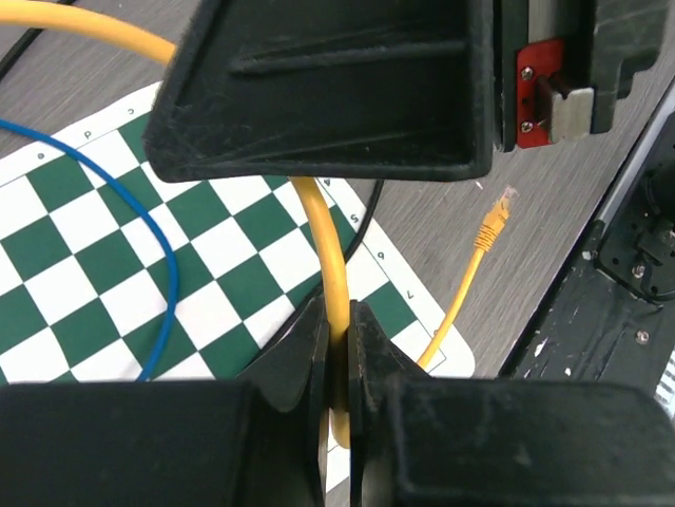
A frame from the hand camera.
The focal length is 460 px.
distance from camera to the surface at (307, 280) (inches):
14
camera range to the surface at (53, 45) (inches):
15
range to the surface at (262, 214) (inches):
14
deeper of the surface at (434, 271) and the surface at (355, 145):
surface at (434, 271)
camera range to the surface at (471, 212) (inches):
15
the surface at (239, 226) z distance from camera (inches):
14
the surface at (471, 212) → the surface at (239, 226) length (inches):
8
